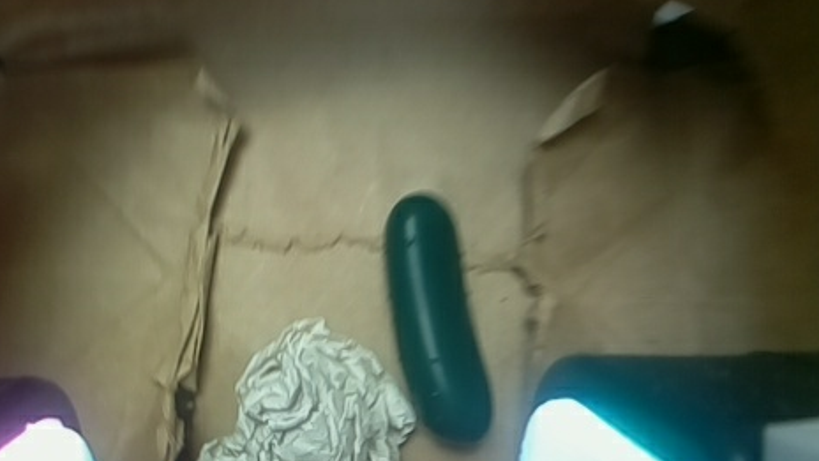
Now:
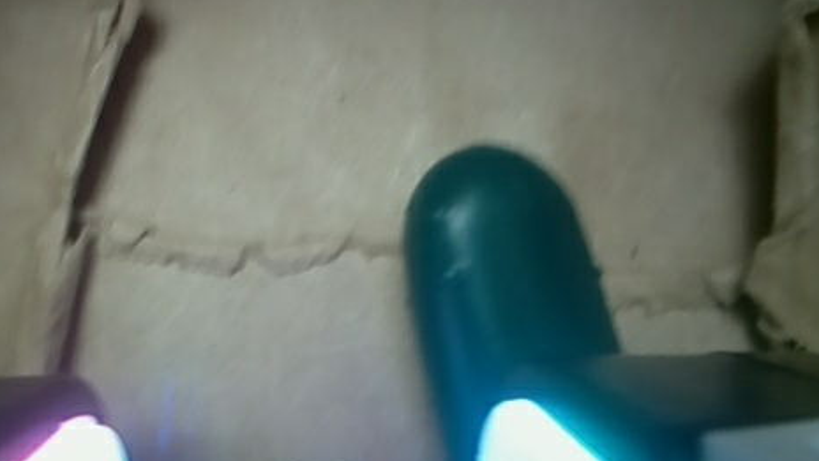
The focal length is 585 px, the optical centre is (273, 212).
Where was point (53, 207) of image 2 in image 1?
[201, 220]
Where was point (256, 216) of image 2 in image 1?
[296, 225]
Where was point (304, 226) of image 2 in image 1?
[319, 230]
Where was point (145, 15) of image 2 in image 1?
[240, 129]
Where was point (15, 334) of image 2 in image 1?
[183, 279]
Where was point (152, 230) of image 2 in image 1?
[246, 231]
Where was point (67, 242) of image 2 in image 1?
[209, 236]
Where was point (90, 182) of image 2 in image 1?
[216, 208]
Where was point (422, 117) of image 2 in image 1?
[375, 180]
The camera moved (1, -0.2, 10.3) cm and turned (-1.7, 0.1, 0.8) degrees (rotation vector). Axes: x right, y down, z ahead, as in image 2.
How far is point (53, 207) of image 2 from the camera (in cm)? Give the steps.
Match in image 1: (201, 220)
Lens distortion: small
With the camera's turn undone = (201, 220) rotated by (1.7, -0.1, -0.8) degrees = (200, 204)
Disparity in x = 200 - 53 = 147 px
Pixels from centre = 200 - 273 = -73 px
Depth = (focal length * move right - pixels from centre * move ahead) / disparity = (585 * 1 - (-73) * 10.3) / 147 = (585 - (-751.9)) / 147 = 1336.9 / 147 = 9.1 cm
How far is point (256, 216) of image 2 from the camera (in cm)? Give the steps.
Match in image 1: (296, 225)
Lens distortion: small
With the camera's turn undone = (296, 225) rotated by (1.7, -0.1, -0.8) degrees = (295, 207)
Disparity in x = 295 - 256 = 39 px
Pixels from centre = 295 - 273 = 22 px
Depth = (focal length * move right - pixels from centre * move ahead) / disparity = (585 * 1 - 22 * 10.3) / 39 = (585 - 226.6) / 39 = 358.4 / 39 = 9.2 cm
